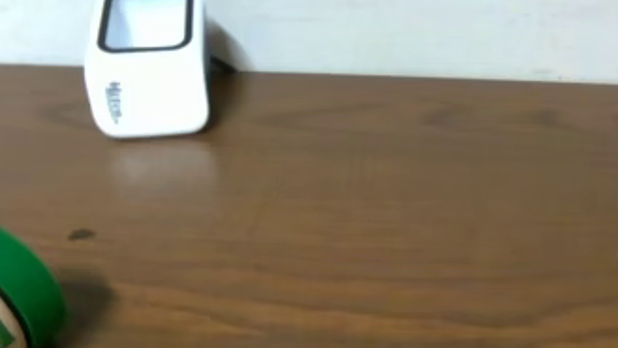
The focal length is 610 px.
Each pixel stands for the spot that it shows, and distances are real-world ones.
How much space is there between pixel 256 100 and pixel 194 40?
88mm

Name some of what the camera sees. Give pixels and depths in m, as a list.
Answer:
- scanner (147,61): 0.465 m

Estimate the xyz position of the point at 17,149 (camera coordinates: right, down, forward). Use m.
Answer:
(-0.218, -0.017, 0.494)

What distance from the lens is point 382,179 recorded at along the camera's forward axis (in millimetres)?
426

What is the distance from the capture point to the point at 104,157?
47.8 centimetres

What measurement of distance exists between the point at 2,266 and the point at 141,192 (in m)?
0.15

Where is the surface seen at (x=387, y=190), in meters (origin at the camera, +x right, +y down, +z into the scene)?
(0.055, 0.012, 0.414)

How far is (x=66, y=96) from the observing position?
57.3 cm

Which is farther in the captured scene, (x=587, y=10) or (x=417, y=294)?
(x=587, y=10)

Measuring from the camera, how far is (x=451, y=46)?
553 mm

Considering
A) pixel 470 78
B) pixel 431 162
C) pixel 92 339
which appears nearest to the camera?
pixel 92 339

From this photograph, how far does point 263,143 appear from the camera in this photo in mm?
479

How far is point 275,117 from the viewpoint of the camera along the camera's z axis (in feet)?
1.70

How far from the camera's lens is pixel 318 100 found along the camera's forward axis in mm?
541

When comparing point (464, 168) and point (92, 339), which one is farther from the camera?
point (464, 168)

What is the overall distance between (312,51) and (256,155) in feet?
0.52

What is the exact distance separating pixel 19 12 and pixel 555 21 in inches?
19.23

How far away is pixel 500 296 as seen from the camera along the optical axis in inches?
12.52
